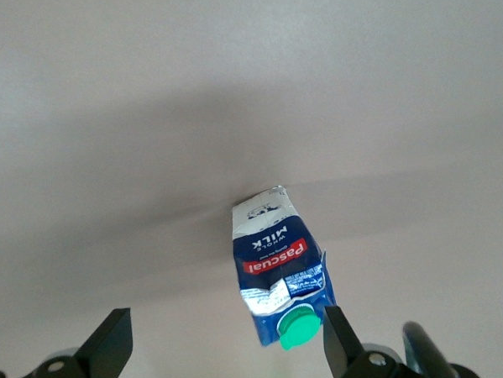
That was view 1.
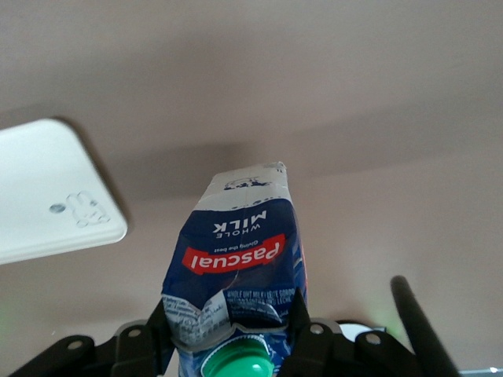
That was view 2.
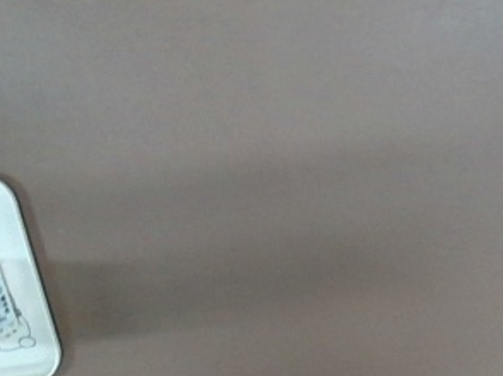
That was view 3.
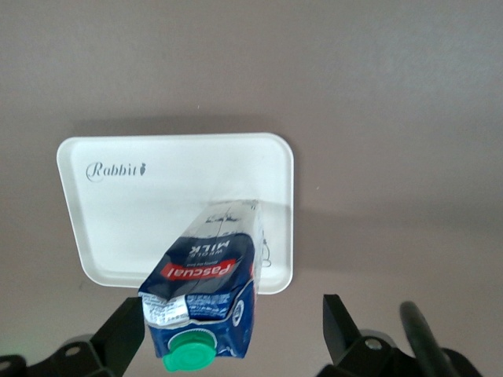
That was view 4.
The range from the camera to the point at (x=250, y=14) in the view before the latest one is 0.598 m.
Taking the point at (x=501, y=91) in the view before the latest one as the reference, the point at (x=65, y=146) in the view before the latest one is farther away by 0.114 m.
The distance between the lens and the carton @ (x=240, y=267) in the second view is 0.140 m.
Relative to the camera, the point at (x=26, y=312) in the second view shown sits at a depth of 0.637 m.
